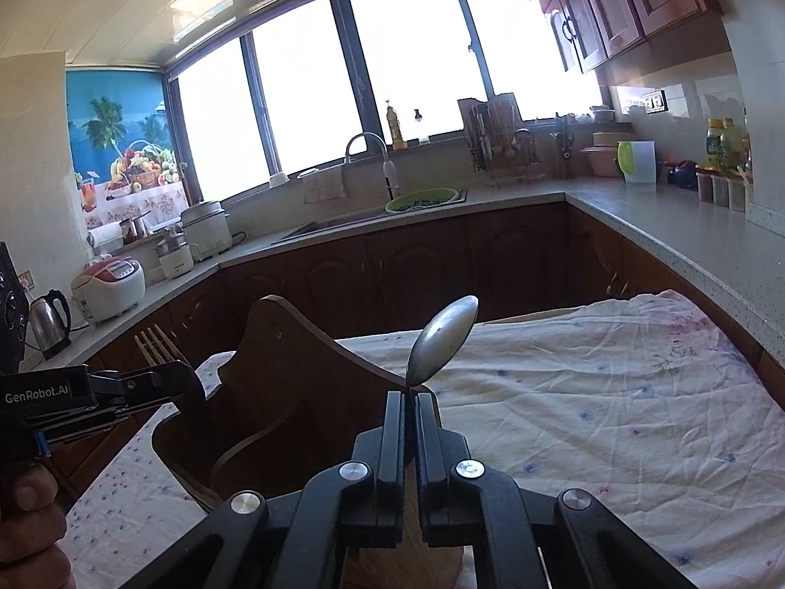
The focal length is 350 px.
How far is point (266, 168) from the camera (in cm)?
192.2
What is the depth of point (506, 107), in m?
1.277
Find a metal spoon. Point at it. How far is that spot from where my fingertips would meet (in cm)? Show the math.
Where the fingertips would meet: pixel (406, 408), depth ≈ 12.9 cm
Metal spoon: pixel (447, 330), depth ≈ 12.3 cm
Ahead = object depth - fingertip depth = 12.3 - 12.9 = -0.6 cm
Right of the fingertips ≈ 1.5 cm
Down from the fingertips ≈ -3.0 cm
Straight-line distance = √(ahead² + right² + down²) = √((-0.6)² + 1.5² + (-3.0)²) = 3.4 cm
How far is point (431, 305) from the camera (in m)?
1.294
